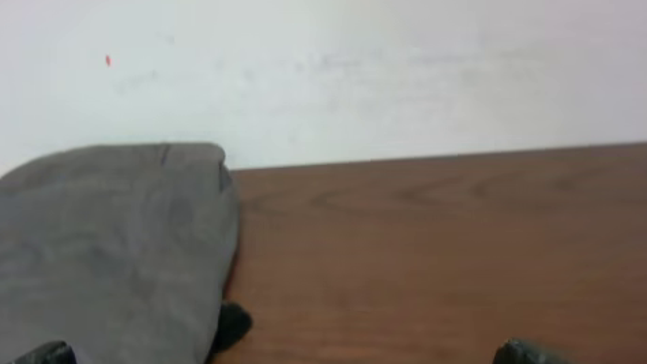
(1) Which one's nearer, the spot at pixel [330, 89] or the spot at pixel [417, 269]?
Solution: the spot at pixel [417, 269]
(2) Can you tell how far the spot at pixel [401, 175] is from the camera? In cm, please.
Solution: 61.4 centimeters
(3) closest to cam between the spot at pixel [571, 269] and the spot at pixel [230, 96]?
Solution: the spot at pixel [571, 269]
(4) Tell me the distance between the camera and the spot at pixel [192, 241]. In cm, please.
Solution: 41.5 centimeters
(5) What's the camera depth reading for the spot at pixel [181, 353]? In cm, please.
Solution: 30.9 centimeters
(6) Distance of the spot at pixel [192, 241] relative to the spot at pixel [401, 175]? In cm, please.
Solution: 31.2 centimeters
